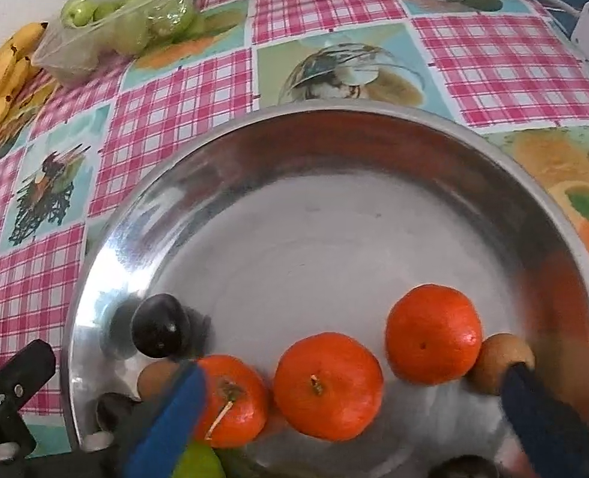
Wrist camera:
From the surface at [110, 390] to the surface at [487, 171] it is 19.9 cm.
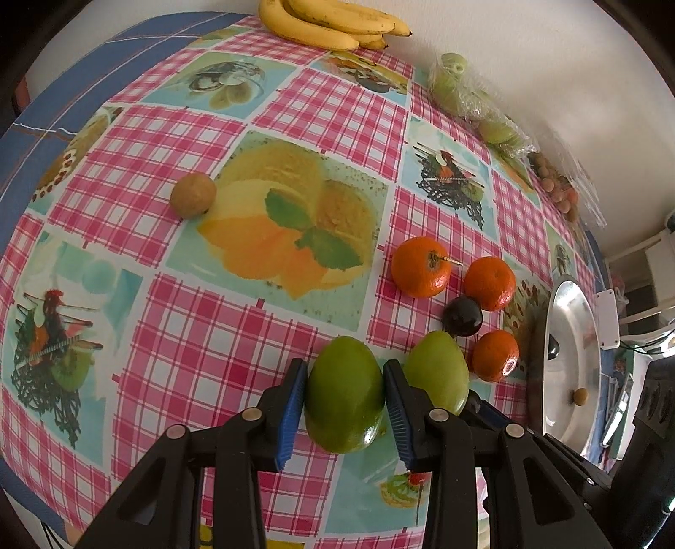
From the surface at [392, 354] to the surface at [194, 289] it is 11.6 cm.
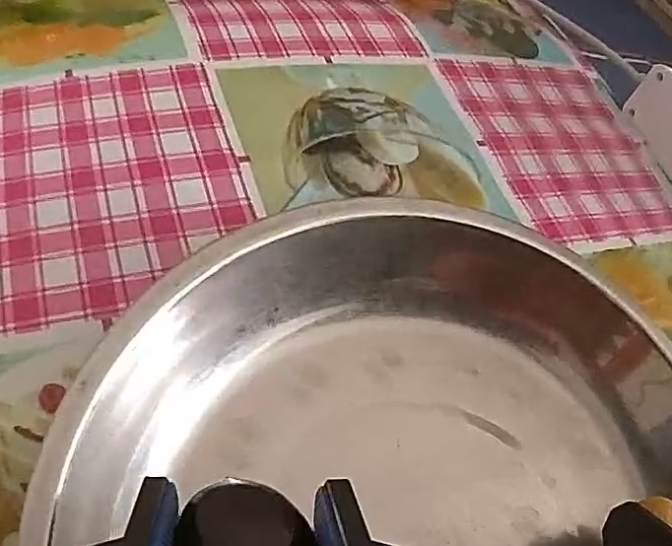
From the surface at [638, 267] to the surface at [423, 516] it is 17.2 cm.
